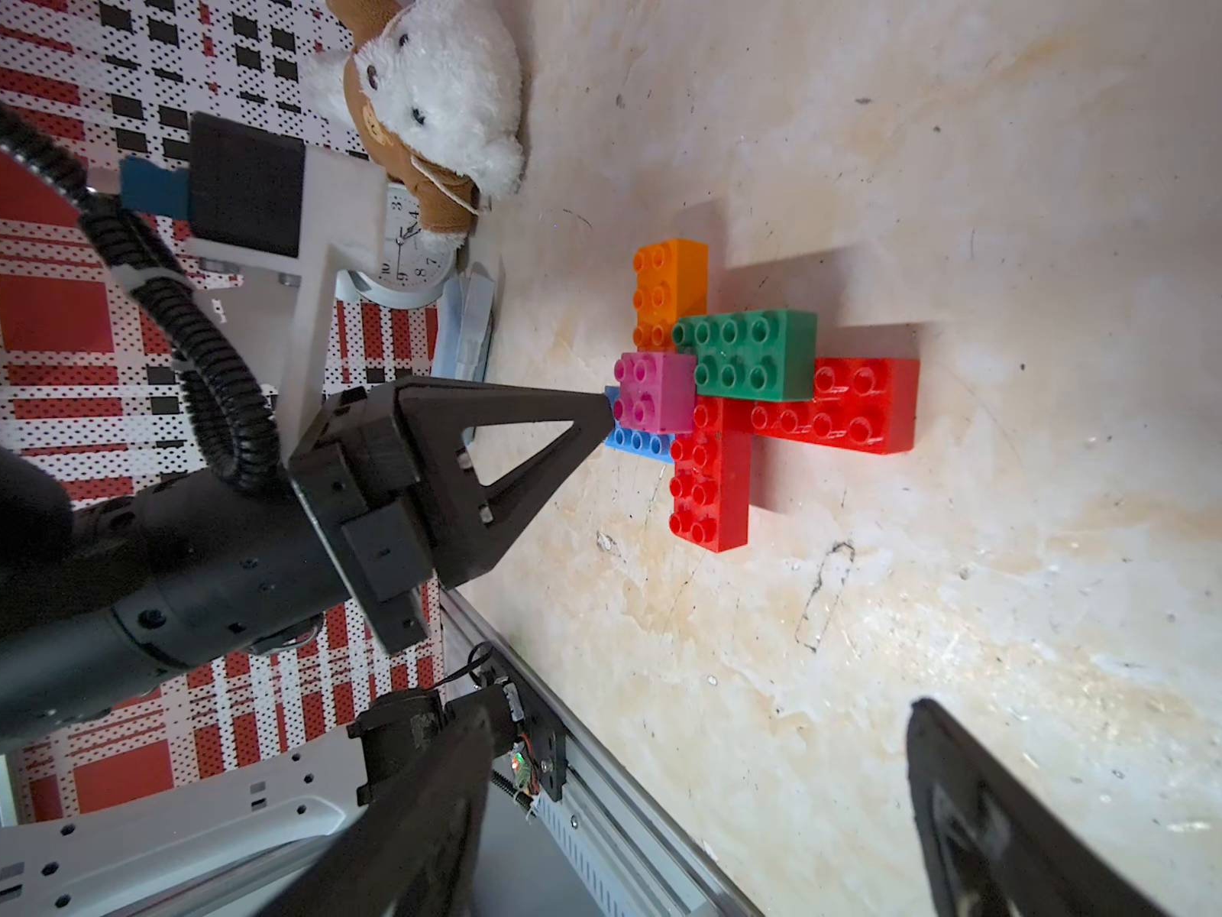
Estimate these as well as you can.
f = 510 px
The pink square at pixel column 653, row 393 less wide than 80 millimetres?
yes
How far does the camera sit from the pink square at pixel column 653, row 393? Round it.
9 inches
